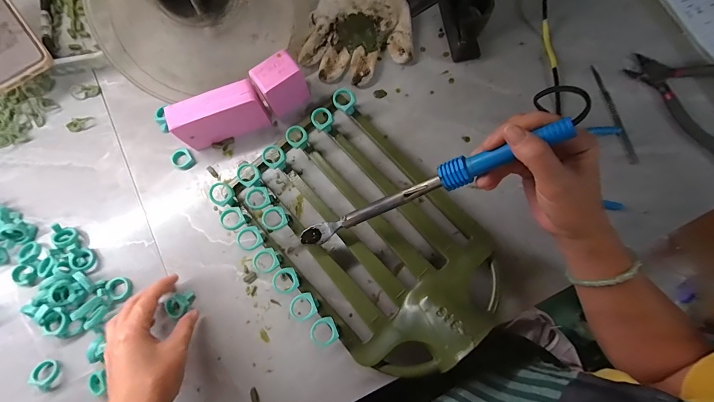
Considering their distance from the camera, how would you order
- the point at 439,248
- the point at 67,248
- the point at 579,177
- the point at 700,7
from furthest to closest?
the point at 700,7 → the point at 67,248 → the point at 439,248 → the point at 579,177

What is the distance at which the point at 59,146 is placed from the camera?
19.28 inches

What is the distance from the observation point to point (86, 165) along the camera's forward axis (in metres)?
0.48

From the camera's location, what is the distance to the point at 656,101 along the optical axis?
0.47 meters

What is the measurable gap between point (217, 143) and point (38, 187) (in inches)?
9.95

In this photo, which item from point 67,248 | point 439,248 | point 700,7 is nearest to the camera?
point 439,248

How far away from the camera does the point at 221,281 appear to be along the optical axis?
17.05 inches

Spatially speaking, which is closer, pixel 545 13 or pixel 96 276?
pixel 96 276

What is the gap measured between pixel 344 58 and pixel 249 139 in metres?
0.17

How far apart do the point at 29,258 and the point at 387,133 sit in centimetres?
47.8

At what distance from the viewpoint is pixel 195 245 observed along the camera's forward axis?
447mm

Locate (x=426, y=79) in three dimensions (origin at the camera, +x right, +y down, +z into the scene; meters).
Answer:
(0.096, -0.168, 0.490)

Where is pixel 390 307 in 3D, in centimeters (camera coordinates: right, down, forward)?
(3.9, 12.6, 41.7)

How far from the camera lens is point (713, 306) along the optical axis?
2.311ft

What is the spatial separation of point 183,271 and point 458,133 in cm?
39.3

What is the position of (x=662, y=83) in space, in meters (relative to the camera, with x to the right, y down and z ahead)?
(0.406, -0.157, 0.471)

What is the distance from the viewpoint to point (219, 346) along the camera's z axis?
1.376 ft

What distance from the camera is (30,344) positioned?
429 millimetres

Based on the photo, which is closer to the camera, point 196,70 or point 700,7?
point 196,70

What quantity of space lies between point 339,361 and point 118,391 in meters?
0.21

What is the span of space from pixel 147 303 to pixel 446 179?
0.33 m

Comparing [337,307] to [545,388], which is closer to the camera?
[545,388]

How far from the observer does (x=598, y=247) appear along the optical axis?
0.31 m
